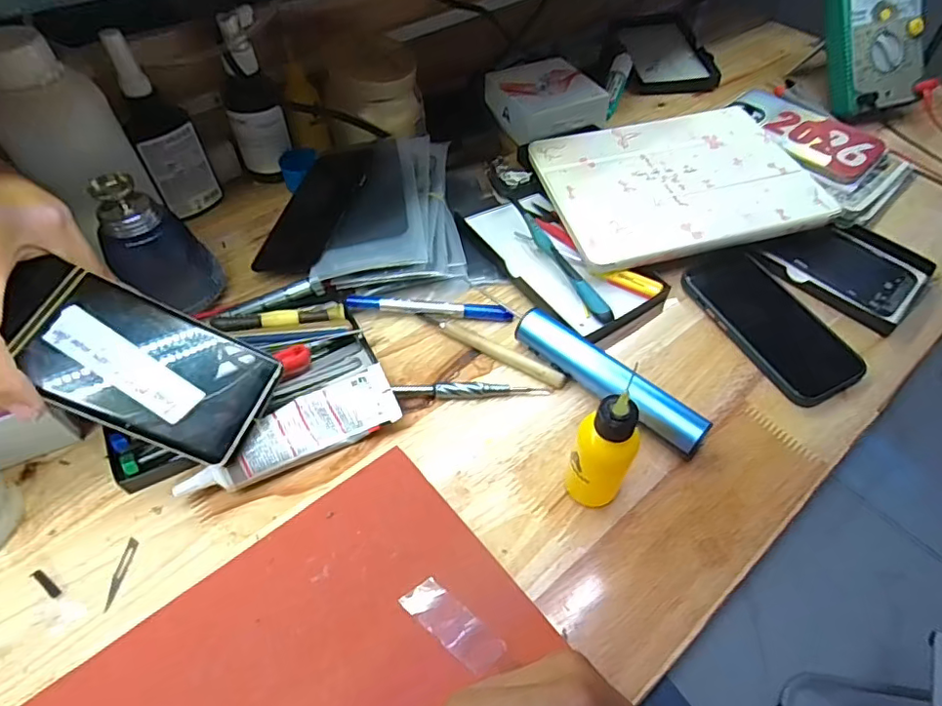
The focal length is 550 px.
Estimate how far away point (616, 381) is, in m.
0.384
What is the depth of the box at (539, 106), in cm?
62.0
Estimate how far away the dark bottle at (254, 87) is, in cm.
50.4
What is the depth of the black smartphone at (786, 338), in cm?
45.1
